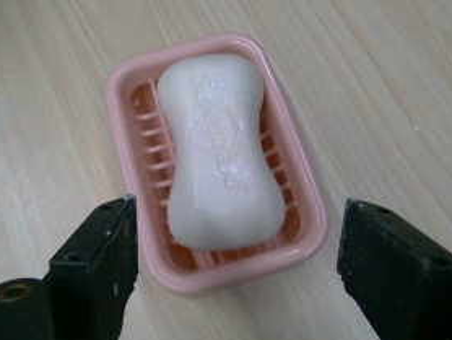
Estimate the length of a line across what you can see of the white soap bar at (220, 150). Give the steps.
True size ≈ 8.9 cm
Endpoints: (211, 54), (230, 250)
Apparent size = √((230 − 211)² + (250 − 54)²) = 197 px
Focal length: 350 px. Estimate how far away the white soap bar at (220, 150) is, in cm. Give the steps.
Distance = focal length × true size ÷ apparent size = 350 × 8.9 ÷ 197 = 15.8 cm
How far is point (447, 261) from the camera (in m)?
0.067
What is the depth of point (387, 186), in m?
0.193
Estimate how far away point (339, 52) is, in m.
0.215
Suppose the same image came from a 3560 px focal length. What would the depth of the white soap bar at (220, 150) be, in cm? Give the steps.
Distance = focal length × true size ÷ apparent size = 3560 × 8.9 ÷ 197 = 160.8 cm
